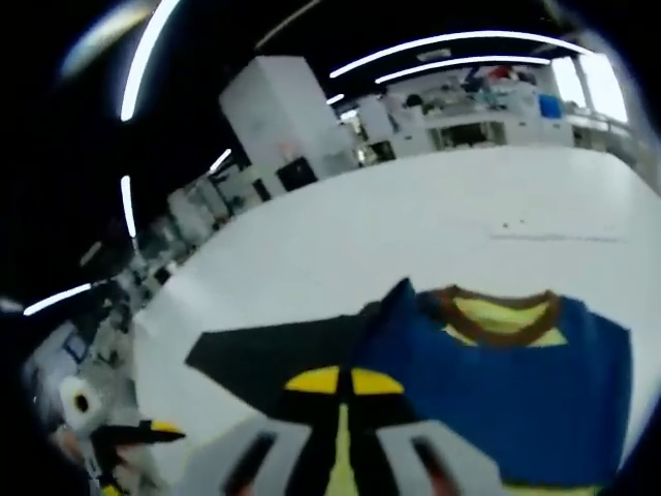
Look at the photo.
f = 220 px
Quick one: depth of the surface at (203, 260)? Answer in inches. 35.5 in
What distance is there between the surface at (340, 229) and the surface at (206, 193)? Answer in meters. 5.706 m
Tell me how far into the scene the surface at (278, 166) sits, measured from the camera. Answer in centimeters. 250.2 cm
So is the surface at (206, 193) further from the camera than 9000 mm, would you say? no
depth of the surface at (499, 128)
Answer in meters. 1.404 m
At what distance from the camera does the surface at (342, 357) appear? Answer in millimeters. 219 mm
